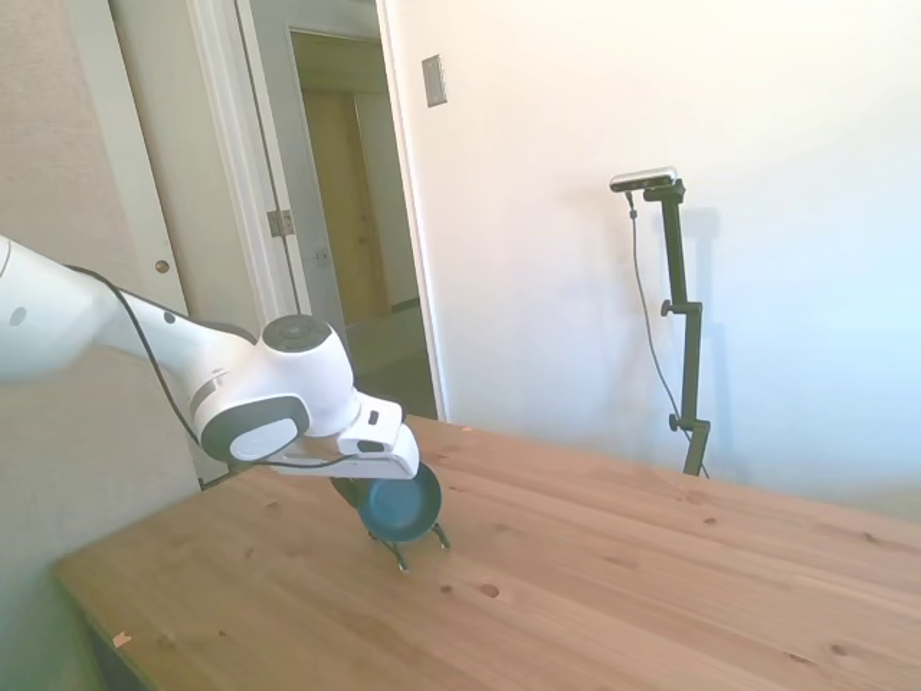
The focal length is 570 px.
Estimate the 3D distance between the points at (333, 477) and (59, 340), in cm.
40.3
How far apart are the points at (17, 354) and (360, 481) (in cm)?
43.8
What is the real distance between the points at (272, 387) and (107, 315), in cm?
16.2
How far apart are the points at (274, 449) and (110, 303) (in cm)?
21.2
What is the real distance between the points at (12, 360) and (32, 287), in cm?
5.7
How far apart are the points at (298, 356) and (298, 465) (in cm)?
22.9
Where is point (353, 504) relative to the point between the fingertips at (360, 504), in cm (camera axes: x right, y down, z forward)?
-0.7, -0.5, -1.9
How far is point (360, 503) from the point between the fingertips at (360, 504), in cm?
2.6
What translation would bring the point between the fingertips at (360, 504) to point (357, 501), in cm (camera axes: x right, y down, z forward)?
0.0, -1.1, -2.6
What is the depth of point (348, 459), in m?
0.728
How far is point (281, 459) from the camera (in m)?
0.742
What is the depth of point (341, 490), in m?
0.792
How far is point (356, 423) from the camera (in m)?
0.675
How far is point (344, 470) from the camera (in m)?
0.744
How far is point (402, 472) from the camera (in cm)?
73.5
